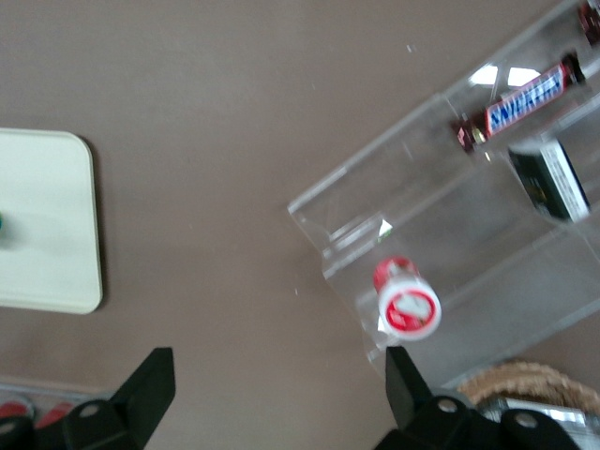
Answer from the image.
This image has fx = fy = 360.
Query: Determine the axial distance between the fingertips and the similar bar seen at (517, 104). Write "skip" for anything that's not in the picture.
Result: 26.0 cm
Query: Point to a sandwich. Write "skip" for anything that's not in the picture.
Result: skip
